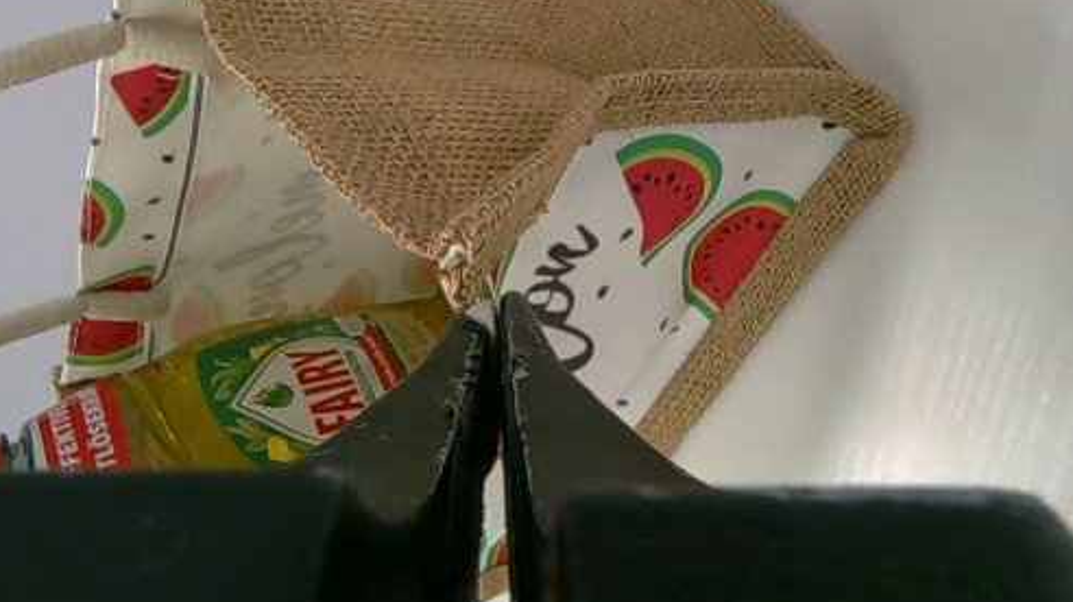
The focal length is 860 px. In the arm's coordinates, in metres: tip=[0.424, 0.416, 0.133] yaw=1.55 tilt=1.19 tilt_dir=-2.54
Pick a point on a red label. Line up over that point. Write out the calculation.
Red label: at (81, 430)
Where the gripper would land: (873, 265)
Gap right in the image ≈ -0.148 m
Gap up in the image ≈ -0.052 m
Image right, in the arm's axes = (cos(yaw), sin(yaw)) = (cos(1.55), sin(1.55)) = (0.021, 1.000)
Image up, in the arm's axes = (-sin(yaw), cos(yaw)) = (-1.000, 0.021)
Move = gap right × image right + gap up × image up = -0.148 × (0.021, 1.000) + (-0.052) × (-1.000, 0.021) = (0.049, -0.149) m
Goal = tip + move = (0.424, 0.416) + (0.049, -0.149) = (0.473, 0.267) m
Distance to move = √(0.049² + (-0.149)²) = 0.157 m
Lined up already (within 0.02 m)? 0.157 ≥ 0.02, so no
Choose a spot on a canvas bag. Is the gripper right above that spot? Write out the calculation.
Canvas bag: at (474, 49)
Where the gripper would land: (873, 265)
Gap right in the image ≈ -0.027 m
Gap up in the image ≈ 0.048 m
Image right, in the arm's axes = (cos(yaw), sin(yaw)) = (cos(1.55), sin(1.55)) = (0.021, 1.000)
Image up, in the arm's axes = (-sin(yaw), cos(yaw)) = (-1.000, 0.021)
Move = gap right × image right + gap up × image up = -0.027 × (0.021, 1.000) + 0.048 × (-1.000, 0.021) = (-0.049, -0.026) m
Goal = tip + move = (0.424, 0.416) + (-0.049, -0.026) = (0.375, 0.390) m
Distance to move = √((-0.049)² + (-0.026)²) = 0.055 m
Lined up (within 0.02 m)? 0.055 ≥ 0.02, so no
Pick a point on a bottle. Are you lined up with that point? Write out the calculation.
Bottle: at (256, 393)
Where the gripper would land: (873, 265)
Gap right in the image ≈ -0.155 m
Gap up in the image ≈ -0.050 m
Image right, in the arm's axes = (cos(yaw), sin(yaw)) = (cos(1.55), sin(1.55)) = (0.021, 1.000)
Image up, in the arm's axes = (-sin(yaw), cos(yaw)) = (-1.000, 0.021)
Move = gap right × image right + gap up × image up = -0.155 × (0.021, 1.000) + (-0.050) × (-1.000, 0.021) = (0.047, -0.156) m
Goal = tip + move = (0.424, 0.416) + (0.047, -0.156) = (0.471, 0.260) m
Distance to move = √(0.047² + (-0.156)²) = 0.163 m
Lined up (within 0.02 m)? 0.163 ≥ 0.02, so no
